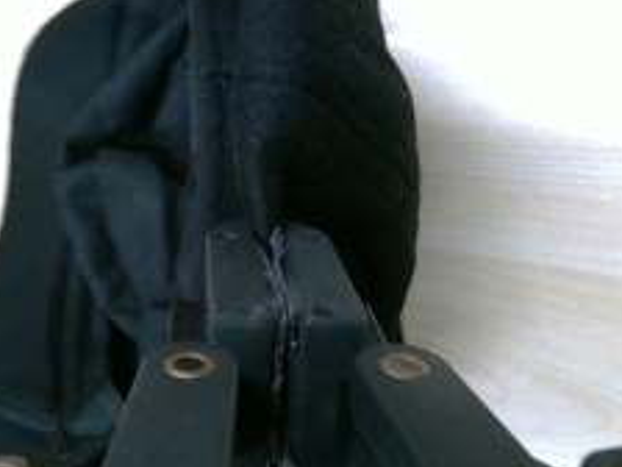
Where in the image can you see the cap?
(234,148)

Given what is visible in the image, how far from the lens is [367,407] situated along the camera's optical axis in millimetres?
72

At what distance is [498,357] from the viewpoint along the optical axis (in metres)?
0.229

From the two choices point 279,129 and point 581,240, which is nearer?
point 279,129

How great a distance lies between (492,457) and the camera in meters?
0.061

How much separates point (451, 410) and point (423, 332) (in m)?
0.175

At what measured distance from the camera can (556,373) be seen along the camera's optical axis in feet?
0.724

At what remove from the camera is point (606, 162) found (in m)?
0.220

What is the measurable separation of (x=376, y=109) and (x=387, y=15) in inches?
4.92

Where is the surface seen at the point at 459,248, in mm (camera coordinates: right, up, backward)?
(54, -6, -237)

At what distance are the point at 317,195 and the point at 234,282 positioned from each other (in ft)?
0.175

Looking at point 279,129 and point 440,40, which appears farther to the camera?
point 440,40

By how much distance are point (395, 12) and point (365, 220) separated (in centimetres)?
13.6

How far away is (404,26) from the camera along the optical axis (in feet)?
0.828

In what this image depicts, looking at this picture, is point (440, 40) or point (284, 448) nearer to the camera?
point (284, 448)

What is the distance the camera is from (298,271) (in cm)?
9.4

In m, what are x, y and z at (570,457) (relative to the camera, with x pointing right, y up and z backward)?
(0.085, -0.075, -0.217)

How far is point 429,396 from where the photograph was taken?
0.071 metres
